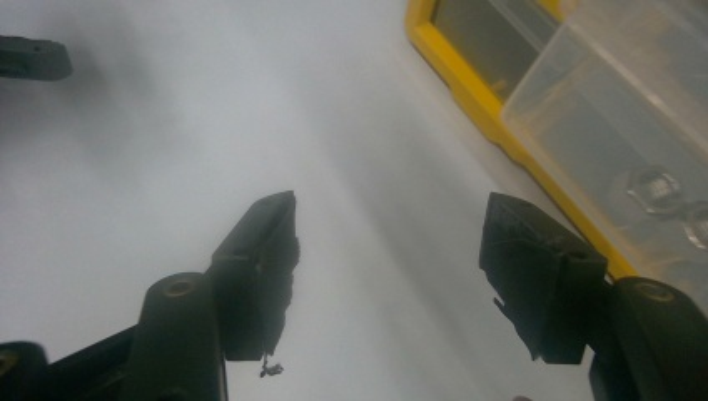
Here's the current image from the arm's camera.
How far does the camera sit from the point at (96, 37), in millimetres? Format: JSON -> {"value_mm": 319}
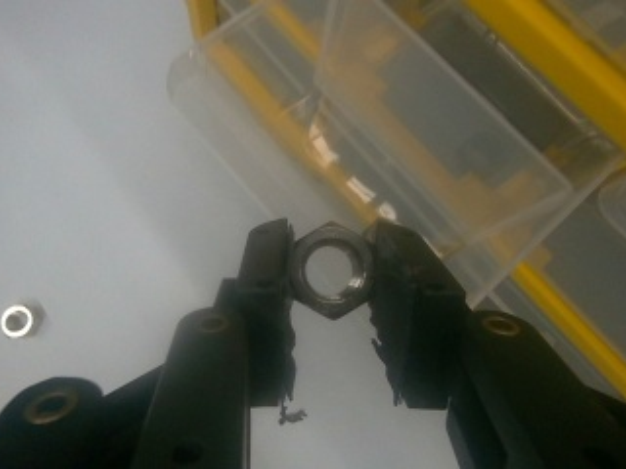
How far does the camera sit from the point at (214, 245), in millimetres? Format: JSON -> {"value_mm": 320}
